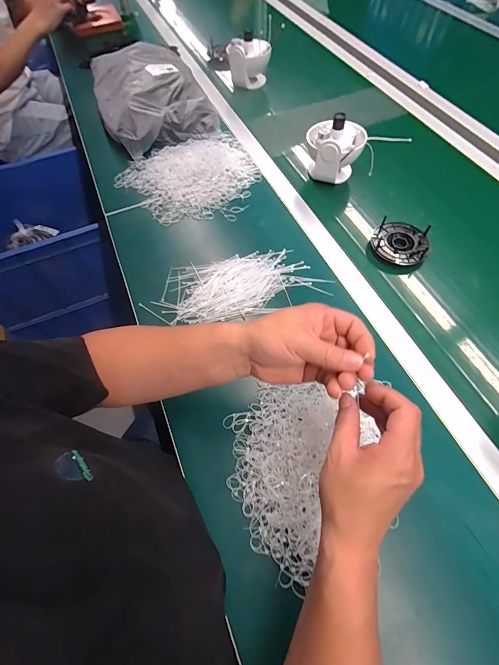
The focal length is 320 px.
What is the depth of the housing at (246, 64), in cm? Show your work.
Edge pixels: (253, 38), (253, 90)
True span ≈ 14.3 cm
Span in pixels = 90 − 38 = 52 px
Depth = focal length × true span ÷ span in pixels = 320 × 14.3 ÷ 52 = 88.0 cm
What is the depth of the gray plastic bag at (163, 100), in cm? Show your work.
Edge pixels: (103, 124), (202, 90)
True span ≈ 25.9 cm
Span in pixels = √((202 − 103)² + (124 − 90)²) = 105 px
Depth = focal length × true span ÷ span in pixels = 320 × 25.9 ÷ 105 = 78.9 cm
